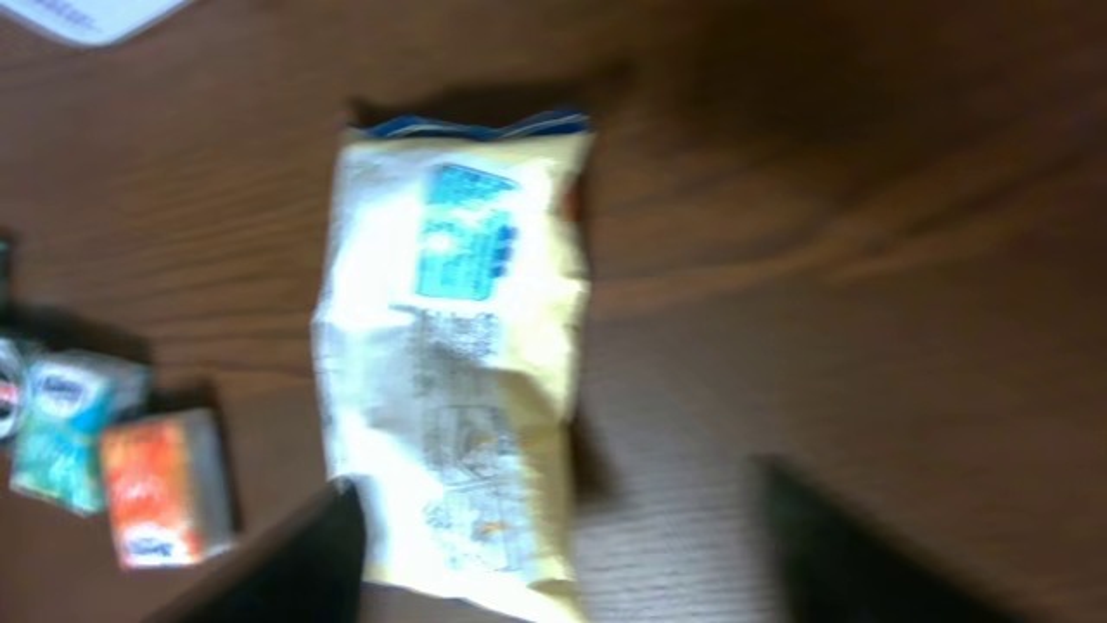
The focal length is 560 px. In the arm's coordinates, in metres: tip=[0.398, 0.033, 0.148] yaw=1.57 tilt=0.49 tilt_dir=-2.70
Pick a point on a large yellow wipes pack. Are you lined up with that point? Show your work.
Large yellow wipes pack: at (455, 293)
Going straight down, the gripper lands at: (629, 391)
Gap right in the image ≈ -0.062 m
Gap up in the image ≈ 0.042 m
Image right, in the arm's axes = (cos(yaw), sin(yaw)) = (cos(1.57), sin(1.57)) = (0.001, 1.000)
Image up, in the arm's axes = (-sin(yaw), cos(yaw)) = (-1.000, 0.001)
Move = gap right × image right + gap up × image up = -0.062 × (0.001, 1.000) + 0.042 × (-1.000, 0.001) = (-0.042, -0.062) m
Target = tip + move = (0.398, 0.033) + (-0.042, -0.062) = (0.356, -0.029) m
Length of the move = √((-0.042)² + (-0.062)²) = 0.075 m
Lined up (within 0.02 m)? 0.075 ≥ 0.02, so no
